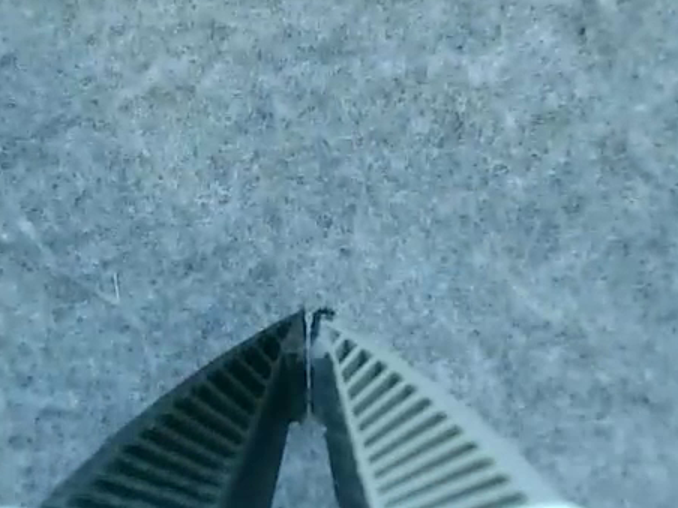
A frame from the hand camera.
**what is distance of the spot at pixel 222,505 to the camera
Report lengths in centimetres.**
Around 8.7 centimetres.

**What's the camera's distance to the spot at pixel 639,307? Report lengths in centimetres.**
Around 13.3 centimetres.

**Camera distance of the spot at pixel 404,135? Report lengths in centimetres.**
Around 14.5 centimetres.

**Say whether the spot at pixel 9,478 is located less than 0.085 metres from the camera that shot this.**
Nope.

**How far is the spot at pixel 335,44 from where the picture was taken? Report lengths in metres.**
Around 0.150 metres.

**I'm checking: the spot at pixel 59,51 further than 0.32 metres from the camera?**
Nope.

